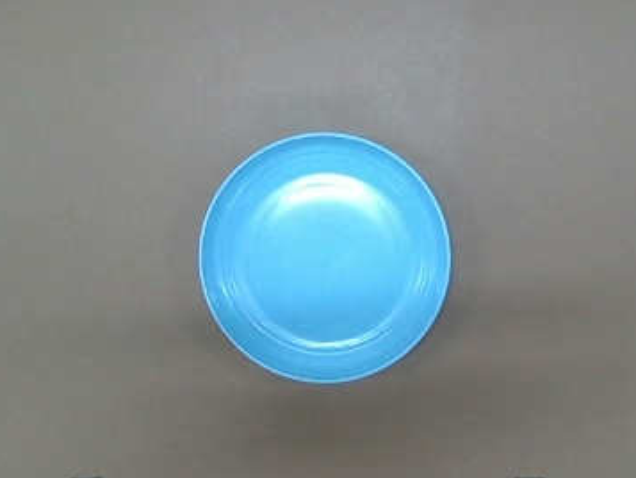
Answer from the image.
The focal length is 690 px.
Question: What distance is the blue plate seen at x=323, y=255 from the camera at, in cm? A rough figure will do.
Answer: 56 cm

Question: How far away from the viewer does the point at x=613, y=252 sit, in cm? A rough figure will do.
Answer: 55 cm

Question: Between the blue plate seen at x=323, y=255 and the point at x=114, y=341, how far is it, in cm? A rough figure will do.
Answer: 19 cm

